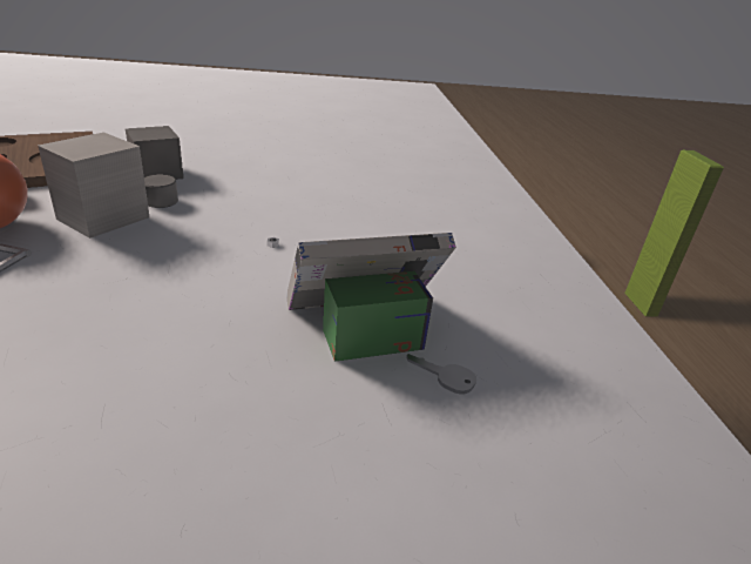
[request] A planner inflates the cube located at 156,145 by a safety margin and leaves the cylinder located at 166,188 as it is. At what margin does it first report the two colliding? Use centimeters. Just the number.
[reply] 3.6
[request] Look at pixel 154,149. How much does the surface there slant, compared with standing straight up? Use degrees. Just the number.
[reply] 0
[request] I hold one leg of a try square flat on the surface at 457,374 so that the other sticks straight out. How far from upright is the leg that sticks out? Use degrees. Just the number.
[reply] 0
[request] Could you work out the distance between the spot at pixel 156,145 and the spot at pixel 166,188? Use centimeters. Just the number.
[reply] 7.1
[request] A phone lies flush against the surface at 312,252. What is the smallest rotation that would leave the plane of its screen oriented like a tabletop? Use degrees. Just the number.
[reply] 35
